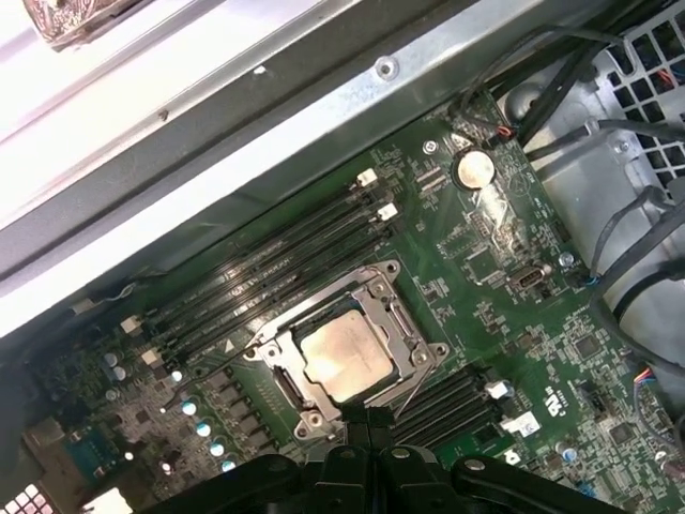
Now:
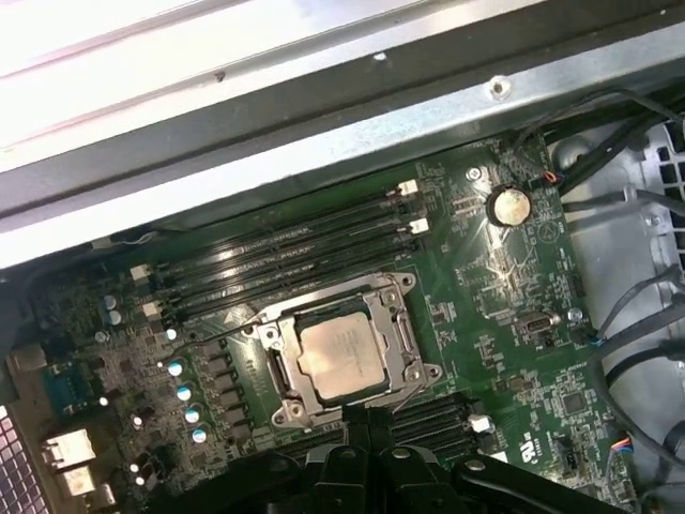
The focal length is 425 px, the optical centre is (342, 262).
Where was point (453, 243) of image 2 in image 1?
[427, 220]
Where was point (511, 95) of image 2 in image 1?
[400, 72]
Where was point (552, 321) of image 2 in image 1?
[544, 272]
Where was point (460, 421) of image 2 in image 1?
[478, 392]
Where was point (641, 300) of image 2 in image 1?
[629, 229]
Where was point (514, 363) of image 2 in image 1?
[517, 322]
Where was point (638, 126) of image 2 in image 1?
[582, 58]
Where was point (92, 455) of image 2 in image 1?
[129, 510]
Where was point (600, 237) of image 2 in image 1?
[574, 176]
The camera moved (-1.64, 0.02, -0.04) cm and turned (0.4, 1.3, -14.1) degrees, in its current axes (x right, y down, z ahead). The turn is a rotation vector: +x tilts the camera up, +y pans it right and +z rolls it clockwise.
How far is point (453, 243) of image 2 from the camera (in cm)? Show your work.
In image 1: (427, 220)
Lens distortion: small
With the camera's turn undone = (427, 220) rotated by (-0.4, -1.3, 14.1) degrees = (424, 244)
Disparity in x = 424 - 453 = -29 px
Pixels from centre = 424 - 342 = 82 px
Depth = (focal length × move right - pixels from centre × move ahead) / disparity = (425 × (-1.64) - 82 × (-0.04)) / (-29) = (-697 - (-3.28)) / (-29) = -693.72 / (-29) = 23.9 cm
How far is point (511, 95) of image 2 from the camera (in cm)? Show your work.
In image 1: (400, 72)
Lens distortion: small
With the camera's turn undone = (400, 72) rotated by (-0.4, -1.3, 14.1) degrees = (434, 95)
Disparity in x = 434 - 511 = -77 px
Pixels from centre = 434 - 342 = 92 px
Depth = (focal length × move right - pixels from centre × move ahead) / disparity = (425 × (-1.64) - 92 × (-0.04)) / (-77) = (-697 - (-3.68)) / (-77) = -693.32 / (-77) = 9.0 cm
